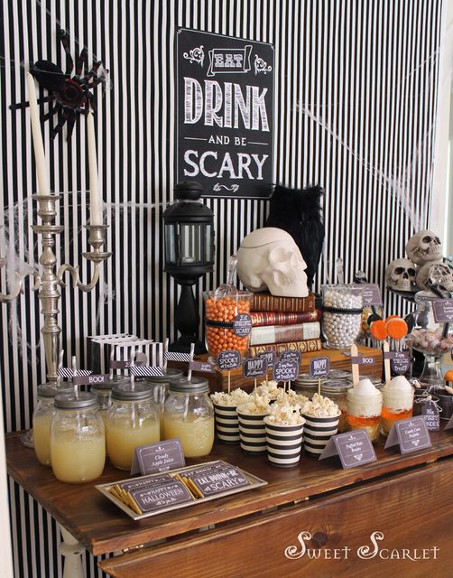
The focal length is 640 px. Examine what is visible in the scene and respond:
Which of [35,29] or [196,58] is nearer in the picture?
[35,29]

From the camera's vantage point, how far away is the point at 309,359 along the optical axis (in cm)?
202

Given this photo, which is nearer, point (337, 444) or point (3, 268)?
point (337, 444)

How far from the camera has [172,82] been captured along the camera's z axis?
6.99 feet

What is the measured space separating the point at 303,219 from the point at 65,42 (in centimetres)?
98

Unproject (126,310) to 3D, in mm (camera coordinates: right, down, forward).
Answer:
(-330, 70, 2113)

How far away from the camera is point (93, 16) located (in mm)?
1941

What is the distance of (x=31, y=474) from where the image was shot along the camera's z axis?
148 centimetres

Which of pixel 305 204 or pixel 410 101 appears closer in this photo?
pixel 305 204

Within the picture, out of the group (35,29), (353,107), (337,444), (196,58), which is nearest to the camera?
(337,444)

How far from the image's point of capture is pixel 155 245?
2145 mm

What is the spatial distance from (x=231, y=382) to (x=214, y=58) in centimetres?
113

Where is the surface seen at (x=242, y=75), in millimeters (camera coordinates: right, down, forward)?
(56, -762, 2281)

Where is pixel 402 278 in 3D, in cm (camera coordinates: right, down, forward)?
(72, -4, 261)

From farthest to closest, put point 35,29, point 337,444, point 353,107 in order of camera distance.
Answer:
point 353,107 → point 35,29 → point 337,444

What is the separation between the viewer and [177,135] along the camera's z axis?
2160 mm

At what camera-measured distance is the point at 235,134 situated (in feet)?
7.50

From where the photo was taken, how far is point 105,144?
202cm

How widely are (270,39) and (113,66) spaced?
0.66 m

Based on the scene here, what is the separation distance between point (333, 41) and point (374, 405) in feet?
5.15

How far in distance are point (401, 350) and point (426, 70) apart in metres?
1.46

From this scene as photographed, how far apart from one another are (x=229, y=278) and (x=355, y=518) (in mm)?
856

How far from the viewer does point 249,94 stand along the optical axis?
230 cm
